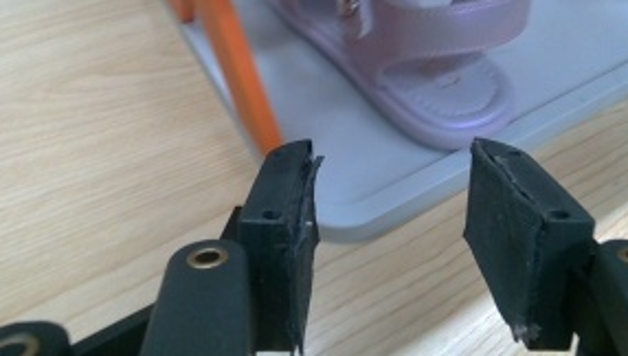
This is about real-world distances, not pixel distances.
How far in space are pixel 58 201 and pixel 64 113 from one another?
4.8 cm

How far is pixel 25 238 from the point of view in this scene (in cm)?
18.2

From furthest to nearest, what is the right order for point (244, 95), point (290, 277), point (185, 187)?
point (185, 187), point (244, 95), point (290, 277)

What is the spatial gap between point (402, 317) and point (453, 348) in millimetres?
19

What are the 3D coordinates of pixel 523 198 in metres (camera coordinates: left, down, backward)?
(-0.035, 0.004, -0.078)

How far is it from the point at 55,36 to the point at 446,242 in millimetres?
218

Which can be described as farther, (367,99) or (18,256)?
(367,99)

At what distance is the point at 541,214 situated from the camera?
73mm

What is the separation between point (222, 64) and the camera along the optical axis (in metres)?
0.177

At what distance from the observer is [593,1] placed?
0.799 ft

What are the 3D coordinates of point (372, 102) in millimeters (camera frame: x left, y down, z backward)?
(-25, -33, -204)

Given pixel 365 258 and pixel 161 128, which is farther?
pixel 161 128

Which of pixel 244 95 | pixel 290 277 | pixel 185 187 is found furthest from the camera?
pixel 185 187

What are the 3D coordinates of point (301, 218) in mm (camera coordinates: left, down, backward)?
(2, 7, -85)

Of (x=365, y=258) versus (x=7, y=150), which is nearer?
(x=365, y=258)

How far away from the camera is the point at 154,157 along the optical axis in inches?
7.94

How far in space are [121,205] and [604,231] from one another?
0.185 metres

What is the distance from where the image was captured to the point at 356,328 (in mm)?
159

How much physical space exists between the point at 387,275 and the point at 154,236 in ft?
0.283

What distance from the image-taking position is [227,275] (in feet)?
0.222

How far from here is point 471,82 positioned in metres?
0.188

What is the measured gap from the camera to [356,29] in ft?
0.559

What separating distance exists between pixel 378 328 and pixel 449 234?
0.147 feet
